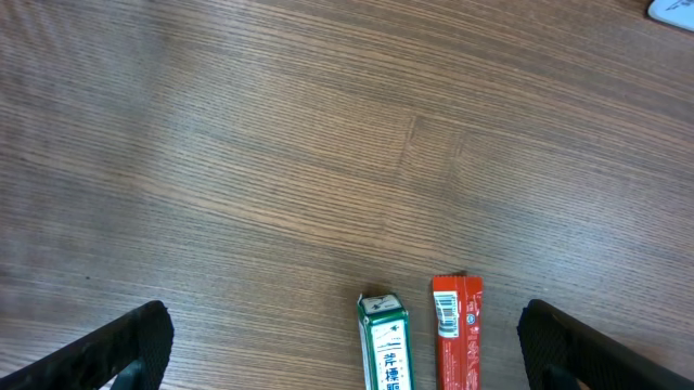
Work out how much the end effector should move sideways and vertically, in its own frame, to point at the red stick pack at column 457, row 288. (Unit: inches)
right by 3.0 inches, down by 3.7 inches
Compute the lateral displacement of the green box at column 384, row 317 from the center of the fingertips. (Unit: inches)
right by 0.9 inches
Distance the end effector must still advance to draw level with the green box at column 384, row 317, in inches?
roughly 3.7 inches
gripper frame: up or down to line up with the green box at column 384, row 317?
down
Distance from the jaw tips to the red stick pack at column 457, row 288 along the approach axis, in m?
roughly 0.123 meters
